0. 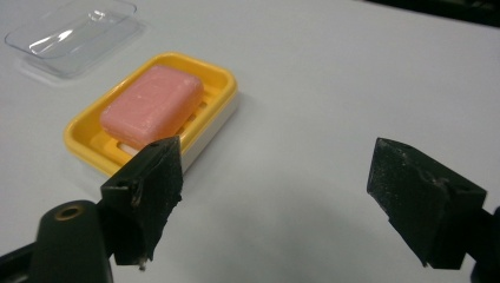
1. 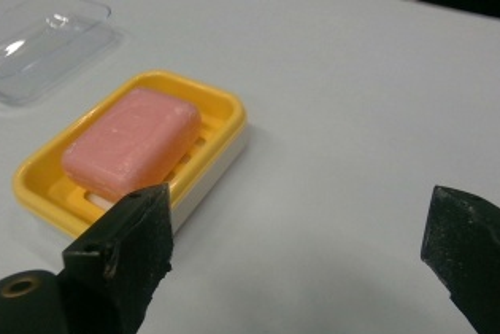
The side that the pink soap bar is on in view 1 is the left.
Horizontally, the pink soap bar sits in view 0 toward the left.
